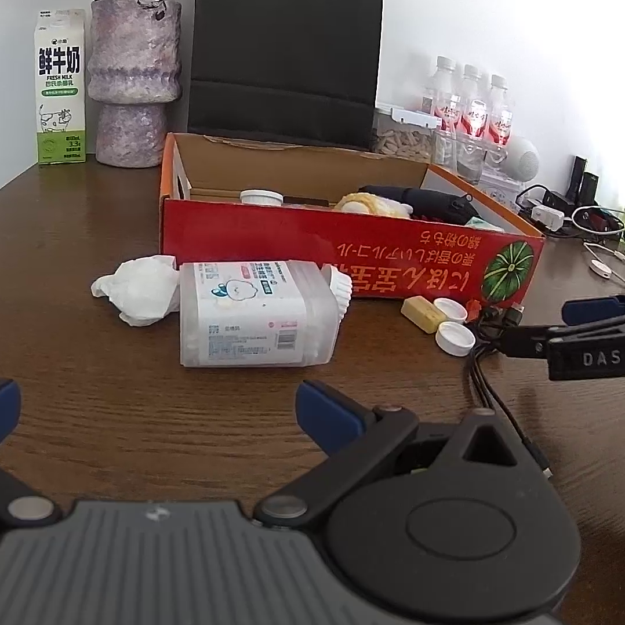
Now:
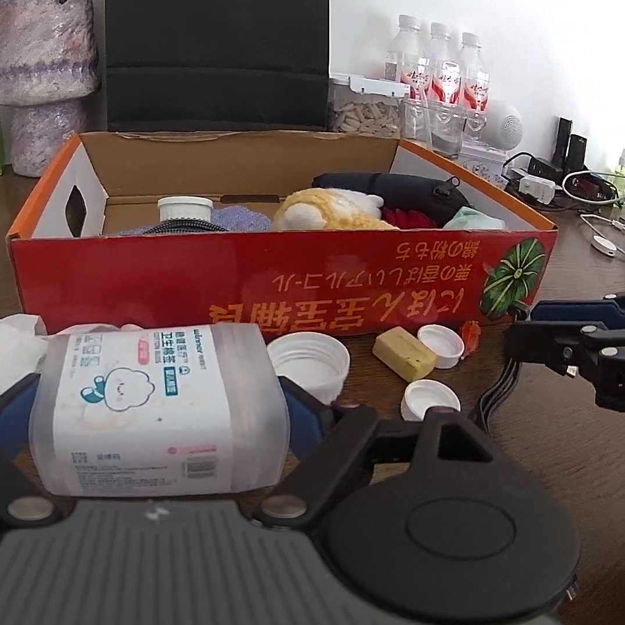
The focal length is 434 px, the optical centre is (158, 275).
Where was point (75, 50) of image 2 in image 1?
[165, 62]
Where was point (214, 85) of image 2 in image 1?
[280, 105]
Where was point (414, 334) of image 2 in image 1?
[431, 302]
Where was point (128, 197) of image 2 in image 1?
[208, 190]
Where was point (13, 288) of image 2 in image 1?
[125, 247]
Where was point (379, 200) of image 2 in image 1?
[409, 208]
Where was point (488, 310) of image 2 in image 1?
[488, 294]
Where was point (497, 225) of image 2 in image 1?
[496, 229]
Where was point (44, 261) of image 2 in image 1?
[187, 216]
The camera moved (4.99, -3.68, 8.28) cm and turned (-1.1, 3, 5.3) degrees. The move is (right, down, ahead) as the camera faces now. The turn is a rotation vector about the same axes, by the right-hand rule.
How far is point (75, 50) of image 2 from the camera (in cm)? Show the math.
Same point in image 1: (165, 62)
Lens distortion: too large to triangulate
Depth ≈ 44.4 cm
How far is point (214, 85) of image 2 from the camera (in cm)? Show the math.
Same point in image 1: (280, 105)
Lens distortion: too large to triangulate
Depth ≈ 45.9 cm
